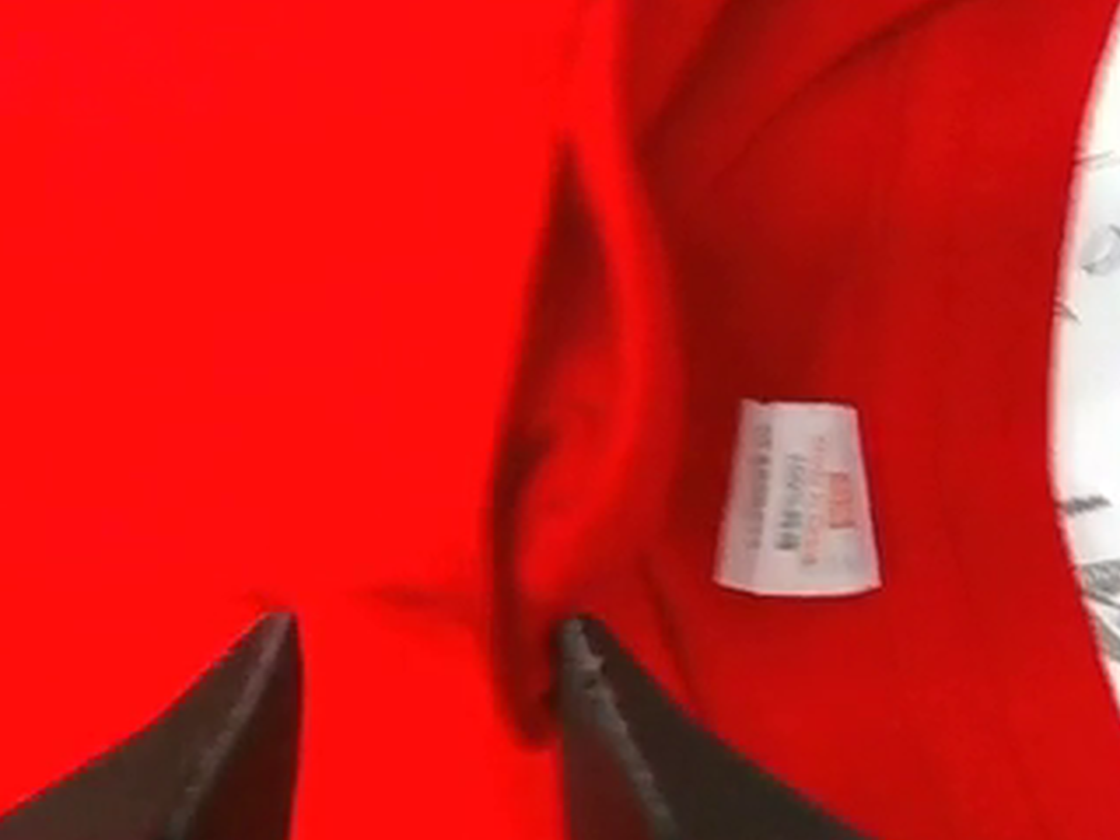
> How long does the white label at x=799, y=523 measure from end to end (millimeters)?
26mm
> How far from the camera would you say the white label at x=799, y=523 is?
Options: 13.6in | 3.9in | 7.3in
7.3in
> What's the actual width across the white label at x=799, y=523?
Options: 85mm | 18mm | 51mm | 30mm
18mm
